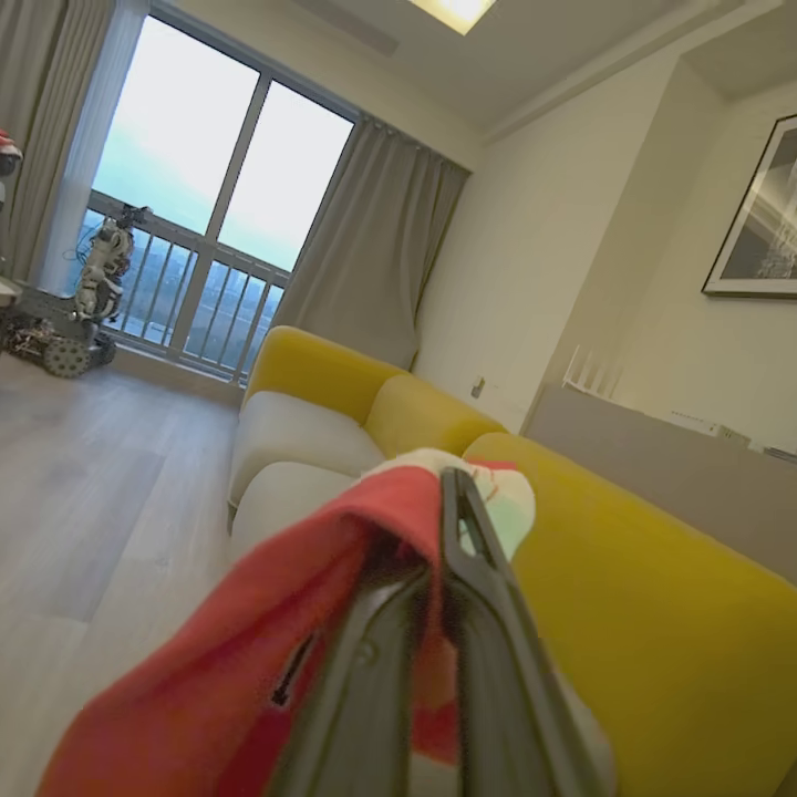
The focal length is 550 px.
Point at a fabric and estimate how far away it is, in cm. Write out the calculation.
Pixel: (350, 300)
Edges: (317, 218), (431, 267)
Size in pixels = sqrt((431 - 317)^2 + (267 - 218)^2) = 124 px
Physical size: about 83.0 cm
Distance from the camera = focal length * physical size / size in pixels = 550 * 83.0 / 124 = 368.1 cm
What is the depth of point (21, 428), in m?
2.05
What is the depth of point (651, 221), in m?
2.20
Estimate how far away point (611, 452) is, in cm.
162.6
